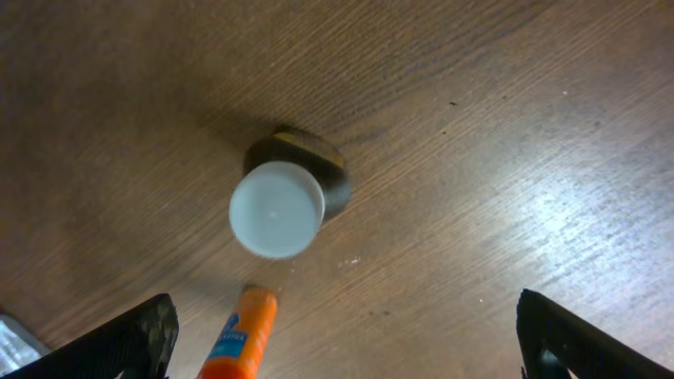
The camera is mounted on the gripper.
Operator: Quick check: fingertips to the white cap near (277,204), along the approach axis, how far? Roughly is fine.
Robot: 2 centimeters
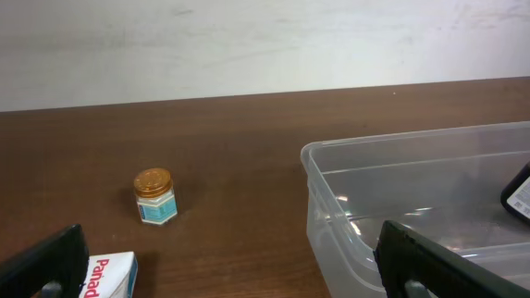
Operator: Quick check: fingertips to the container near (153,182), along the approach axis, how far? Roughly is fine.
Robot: 18 centimeters
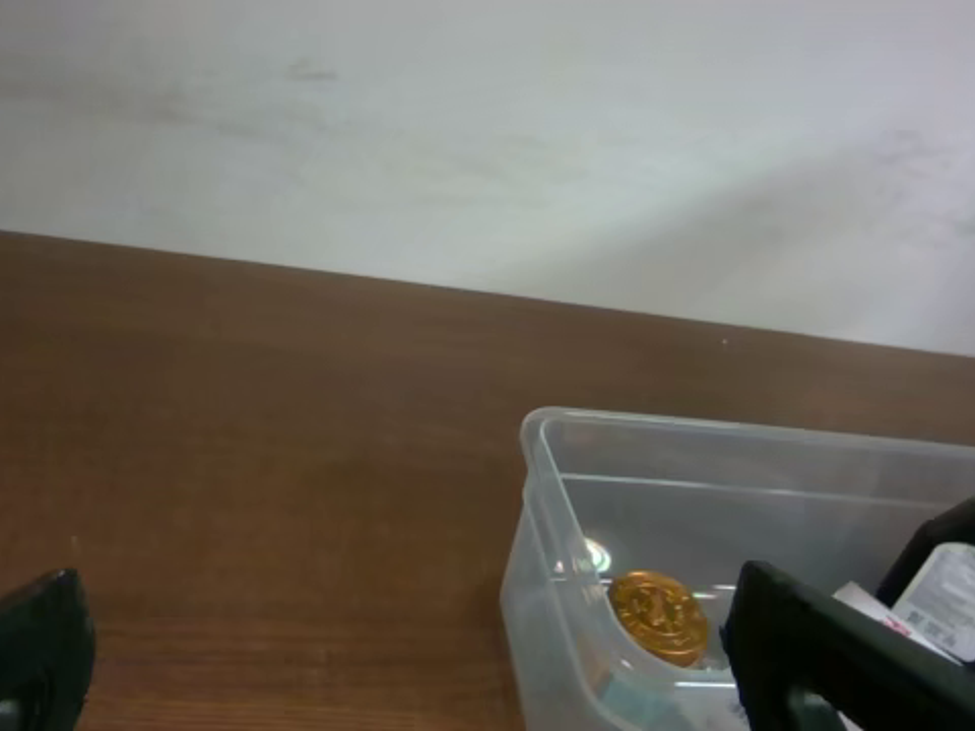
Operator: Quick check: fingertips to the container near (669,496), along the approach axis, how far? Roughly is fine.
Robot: 17 centimeters
